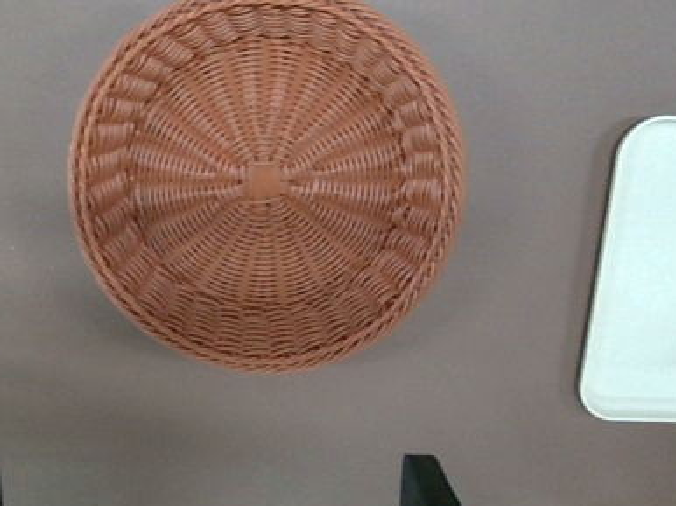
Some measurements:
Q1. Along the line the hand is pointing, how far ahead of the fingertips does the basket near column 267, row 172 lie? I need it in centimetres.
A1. 38.9

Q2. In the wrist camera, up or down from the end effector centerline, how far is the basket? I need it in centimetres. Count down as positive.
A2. -4.8

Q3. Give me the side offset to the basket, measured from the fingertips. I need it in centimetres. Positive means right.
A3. +2.2

